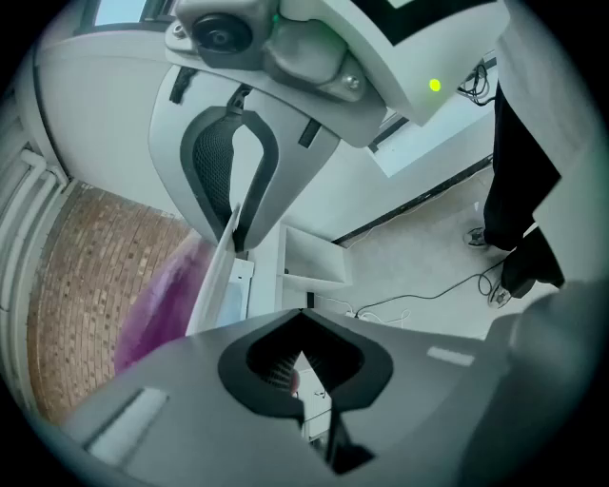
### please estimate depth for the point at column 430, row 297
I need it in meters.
It's 0.611 meters away.

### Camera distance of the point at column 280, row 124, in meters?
Looks like 0.064 meters.

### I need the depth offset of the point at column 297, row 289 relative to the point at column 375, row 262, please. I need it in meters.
Roughly 0.154 meters.

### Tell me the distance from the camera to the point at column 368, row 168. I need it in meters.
It's 0.588 meters away.

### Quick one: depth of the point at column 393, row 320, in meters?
0.723 meters from the camera.

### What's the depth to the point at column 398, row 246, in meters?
Roughly 0.833 meters.

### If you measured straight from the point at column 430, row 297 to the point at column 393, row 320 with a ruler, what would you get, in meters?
Close to 0.255 meters.

